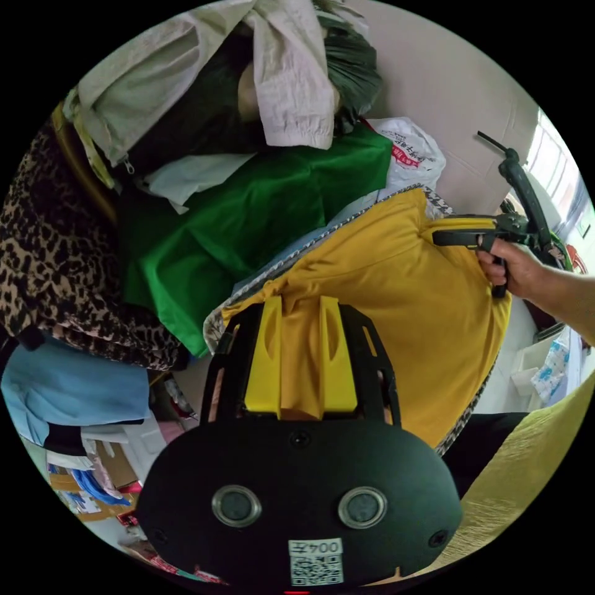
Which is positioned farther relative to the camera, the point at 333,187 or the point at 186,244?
the point at 333,187

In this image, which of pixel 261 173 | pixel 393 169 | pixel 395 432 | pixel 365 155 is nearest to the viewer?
pixel 395 432

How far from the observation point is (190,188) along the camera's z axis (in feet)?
0.75

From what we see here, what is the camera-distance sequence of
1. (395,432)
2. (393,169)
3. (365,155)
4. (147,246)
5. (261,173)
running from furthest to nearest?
(393,169) > (365,155) > (261,173) > (147,246) > (395,432)

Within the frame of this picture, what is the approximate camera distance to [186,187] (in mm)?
227

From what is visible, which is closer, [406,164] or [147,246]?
[147,246]

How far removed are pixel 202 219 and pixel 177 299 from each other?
0.16 meters

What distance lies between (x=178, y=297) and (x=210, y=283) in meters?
0.07

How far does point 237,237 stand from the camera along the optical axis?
1.054ft

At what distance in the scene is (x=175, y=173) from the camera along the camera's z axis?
8.64 inches

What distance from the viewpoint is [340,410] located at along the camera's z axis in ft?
0.20

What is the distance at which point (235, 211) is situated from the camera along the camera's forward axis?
0.29m

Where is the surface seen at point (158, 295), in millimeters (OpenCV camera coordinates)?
(-278, -16, 279)

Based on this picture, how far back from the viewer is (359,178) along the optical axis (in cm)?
40.8

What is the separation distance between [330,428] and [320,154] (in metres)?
0.48

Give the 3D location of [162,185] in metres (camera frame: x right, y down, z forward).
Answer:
(-0.250, -0.214, 0.213)

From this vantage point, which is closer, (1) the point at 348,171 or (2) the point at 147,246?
(2) the point at 147,246

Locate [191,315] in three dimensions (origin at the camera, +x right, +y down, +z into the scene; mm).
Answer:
(-221, 25, 317)

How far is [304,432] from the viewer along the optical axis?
1.88 inches

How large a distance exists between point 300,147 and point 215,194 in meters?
0.23

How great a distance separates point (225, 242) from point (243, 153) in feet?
0.66

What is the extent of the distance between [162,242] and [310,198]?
1.060 ft

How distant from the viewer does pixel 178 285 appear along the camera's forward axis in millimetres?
286
